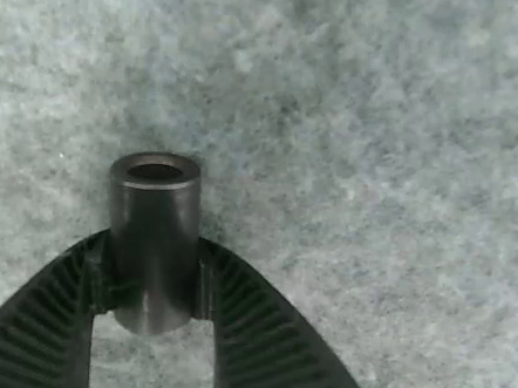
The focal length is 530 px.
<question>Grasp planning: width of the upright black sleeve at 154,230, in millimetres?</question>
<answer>18 millimetres</answer>
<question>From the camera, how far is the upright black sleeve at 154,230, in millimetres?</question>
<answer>103 millimetres</answer>
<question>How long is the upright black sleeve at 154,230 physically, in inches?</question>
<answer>1.5 inches</answer>
